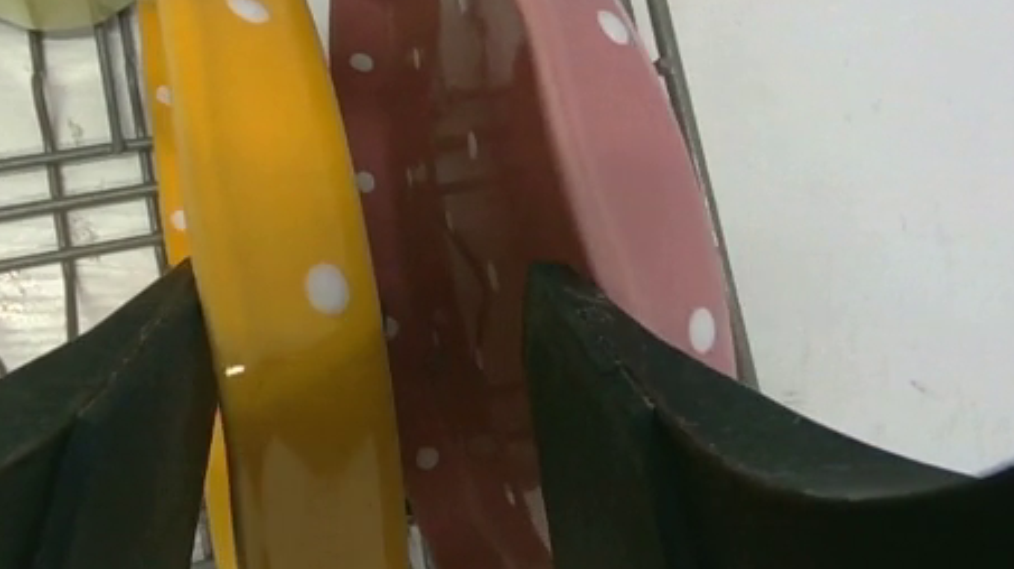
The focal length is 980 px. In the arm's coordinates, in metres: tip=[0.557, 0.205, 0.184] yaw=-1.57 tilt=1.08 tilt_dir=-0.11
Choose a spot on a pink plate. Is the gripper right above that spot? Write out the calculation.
Pink plate: at (560, 140)
Spot straight below the gripper: (372, 274)
Error right in the picture ≈ 0.024 m
Error up in the picture ≈ 0.019 m
Picture right, in the arm's axes = (cos(yaw), sin(yaw)) = (cos(-1.57), sin(-1.57)) = (0.001, -1.000)
Picture up, in the arm's axes = (-sin(yaw), cos(yaw)) = (1.000, 0.001)
Move = error right × picture right + error up × picture up = 0.024 × (0.001, -1.000) + 0.019 × (1.000, 0.001) = (0.019, -0.024) m
Target = tip + move = (0.557, 0.205) + (0.019, -0.024) = (0.576, 0.181) m
Length of the move = √(0.019² + (-0.024)²) = 0.031 m
Lined up (within 0.02 m)? 0.031 ≥ 0.02, so no
